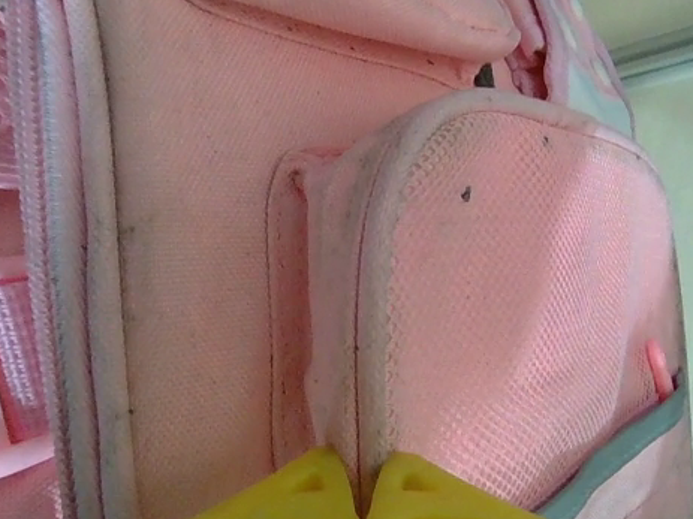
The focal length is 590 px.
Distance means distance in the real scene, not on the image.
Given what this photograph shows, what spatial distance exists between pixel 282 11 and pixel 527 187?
62 mm

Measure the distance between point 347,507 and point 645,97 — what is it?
71.2 centimetres

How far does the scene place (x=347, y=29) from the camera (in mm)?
131

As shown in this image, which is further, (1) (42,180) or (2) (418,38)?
(2) (418,38)

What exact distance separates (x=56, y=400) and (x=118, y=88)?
0.05m

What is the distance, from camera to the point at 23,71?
8.5 centimetres

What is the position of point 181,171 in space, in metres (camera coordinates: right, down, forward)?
(-0.028, -0.015, 0.101)

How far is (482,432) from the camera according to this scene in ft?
0.36

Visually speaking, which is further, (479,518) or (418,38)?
(418,38)

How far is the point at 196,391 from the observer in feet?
0.33

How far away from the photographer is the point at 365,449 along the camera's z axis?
0.284 ft

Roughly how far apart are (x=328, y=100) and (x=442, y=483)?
3.32 inches

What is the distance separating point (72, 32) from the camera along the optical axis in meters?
0.09

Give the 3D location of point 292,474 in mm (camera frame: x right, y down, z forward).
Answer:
(-8, 30, 82)

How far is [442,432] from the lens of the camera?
10.0cm

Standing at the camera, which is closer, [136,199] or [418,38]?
[136,199]

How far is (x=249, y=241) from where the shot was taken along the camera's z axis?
11.1 centimetres

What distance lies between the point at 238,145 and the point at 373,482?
65 millimetres

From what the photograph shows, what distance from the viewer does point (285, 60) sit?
0.12 metres

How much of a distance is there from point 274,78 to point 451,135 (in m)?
0.04

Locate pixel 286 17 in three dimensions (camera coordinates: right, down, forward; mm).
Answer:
(-12, -50, 123)

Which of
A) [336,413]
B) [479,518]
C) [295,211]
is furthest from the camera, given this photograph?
[295,211]

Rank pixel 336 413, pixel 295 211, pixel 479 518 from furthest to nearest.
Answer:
pixel 295 211
pixel 336 413
pixel 479 518
